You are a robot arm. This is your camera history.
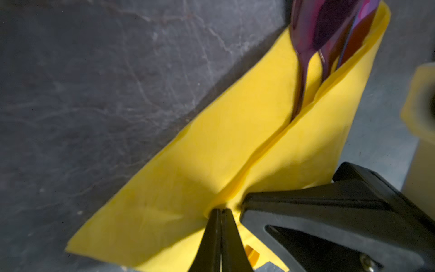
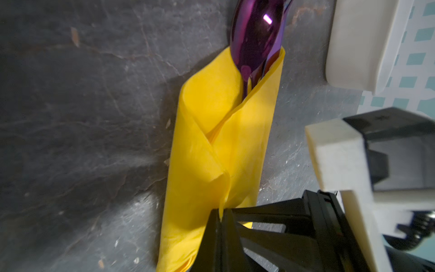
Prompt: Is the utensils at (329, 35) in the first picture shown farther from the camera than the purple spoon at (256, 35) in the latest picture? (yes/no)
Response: no

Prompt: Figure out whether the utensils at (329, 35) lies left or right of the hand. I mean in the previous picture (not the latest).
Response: right

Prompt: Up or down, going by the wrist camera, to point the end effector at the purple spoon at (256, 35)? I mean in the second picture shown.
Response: up

